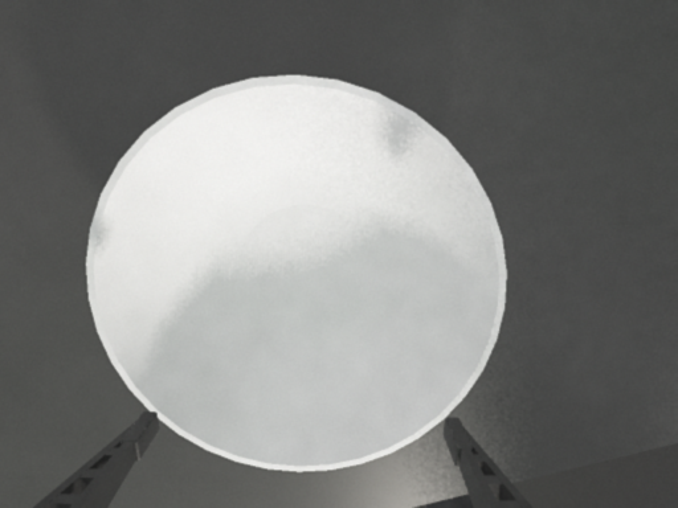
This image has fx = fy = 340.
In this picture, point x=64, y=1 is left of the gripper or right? left
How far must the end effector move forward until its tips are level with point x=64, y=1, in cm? 7.6 centimeters
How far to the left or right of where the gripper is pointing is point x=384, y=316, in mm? right: 40 millimeters
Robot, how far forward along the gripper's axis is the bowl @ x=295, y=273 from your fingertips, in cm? 6.8 centimeters
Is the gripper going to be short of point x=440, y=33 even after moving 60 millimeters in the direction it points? yes
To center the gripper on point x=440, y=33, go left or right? right
